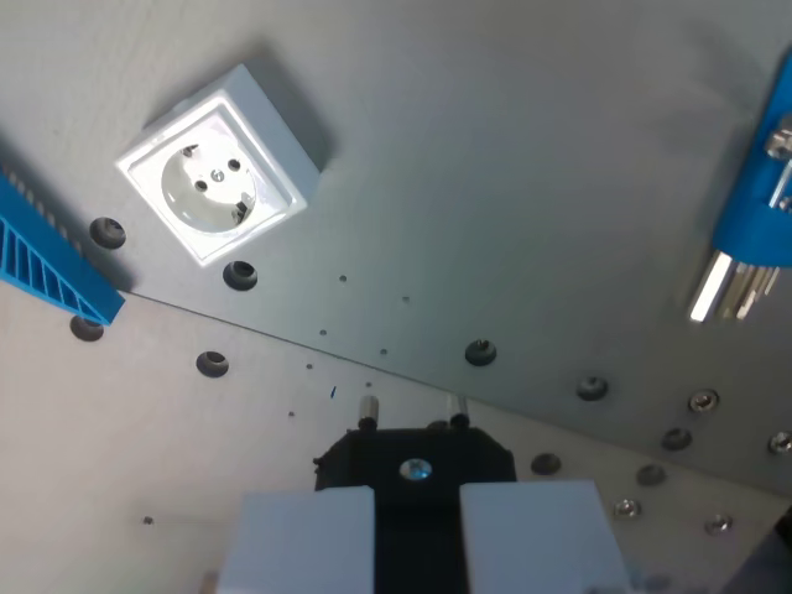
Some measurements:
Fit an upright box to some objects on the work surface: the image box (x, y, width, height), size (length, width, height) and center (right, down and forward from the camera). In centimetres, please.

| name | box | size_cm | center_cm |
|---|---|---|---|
| white power socket | [116, 66, 203, 199] | [6.2, 6.1, 5.4] | [-7.9, -6.3, 34.9] |

